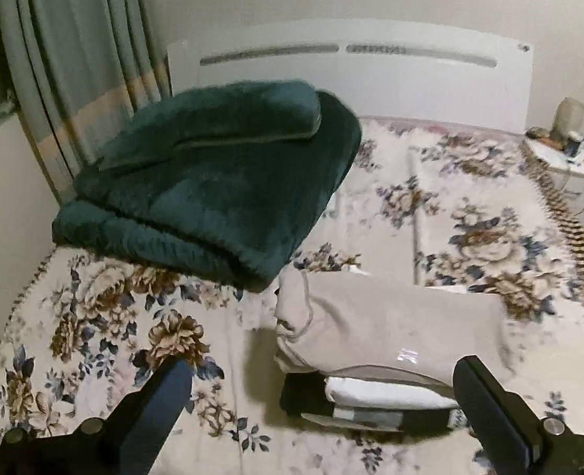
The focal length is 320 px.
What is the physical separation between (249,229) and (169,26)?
139.6cm

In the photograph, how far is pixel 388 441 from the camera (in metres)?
0.422

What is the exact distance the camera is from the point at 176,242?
2.371ft

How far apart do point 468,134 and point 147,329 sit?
1.356 m

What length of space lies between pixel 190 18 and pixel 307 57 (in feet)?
2.139

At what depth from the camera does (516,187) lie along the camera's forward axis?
87.3 cm

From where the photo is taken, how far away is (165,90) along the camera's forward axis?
153.5 cm

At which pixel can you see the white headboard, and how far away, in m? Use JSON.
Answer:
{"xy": [350, 65], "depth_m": 1.272}

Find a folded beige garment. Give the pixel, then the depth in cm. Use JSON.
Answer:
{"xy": [392, 328], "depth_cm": 37.8}

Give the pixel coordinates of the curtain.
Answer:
[72,39]

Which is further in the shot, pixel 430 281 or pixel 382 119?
pixel 382 119

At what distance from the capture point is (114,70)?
1.193 meters

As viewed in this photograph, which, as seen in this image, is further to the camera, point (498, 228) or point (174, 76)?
point (174, 76)

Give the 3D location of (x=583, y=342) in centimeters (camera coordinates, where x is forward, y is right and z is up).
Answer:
(44.4, 61.5, -21.1)

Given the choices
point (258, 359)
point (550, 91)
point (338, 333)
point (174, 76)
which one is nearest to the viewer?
point (338, 333)

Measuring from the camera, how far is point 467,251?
2.294 feet

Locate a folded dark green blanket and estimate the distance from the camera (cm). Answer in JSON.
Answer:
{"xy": [214, 191], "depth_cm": 71.3}

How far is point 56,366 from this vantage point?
0.565 m

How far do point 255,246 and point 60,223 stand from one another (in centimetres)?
72.6

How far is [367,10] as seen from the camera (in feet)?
3.680

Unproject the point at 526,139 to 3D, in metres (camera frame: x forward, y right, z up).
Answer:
(1.191, 1.101, 0.500)
